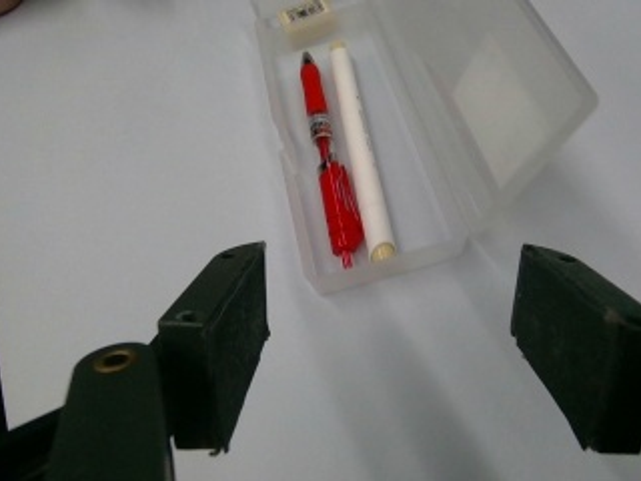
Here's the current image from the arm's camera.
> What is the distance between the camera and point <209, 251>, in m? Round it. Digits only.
0.22
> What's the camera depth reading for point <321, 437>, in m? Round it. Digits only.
0.17
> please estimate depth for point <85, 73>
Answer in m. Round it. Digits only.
0.31
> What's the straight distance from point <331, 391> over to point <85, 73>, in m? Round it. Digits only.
0.28
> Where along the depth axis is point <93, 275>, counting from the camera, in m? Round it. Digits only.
0.23
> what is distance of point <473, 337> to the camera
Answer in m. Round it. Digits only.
0.18
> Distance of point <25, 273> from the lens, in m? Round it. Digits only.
0.24
